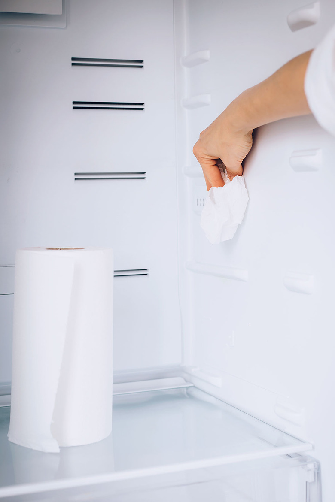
Q: distance between the crumpled paper towel at (x=224, y=209) and the white roll of paper towels at (x=62, y=347)? Give it in cm. Just the number.
28.6
Which one is farther, camera-wise: the white roll of paper towels at (x=62, y=347) or the vent slot at (x=106, y=105)?
vent slot
What is the distance between the vent slot at (x=106, y=105) and pixel (x=63, y=398), measured point to point? Give it in cm. Just the number.
46.5
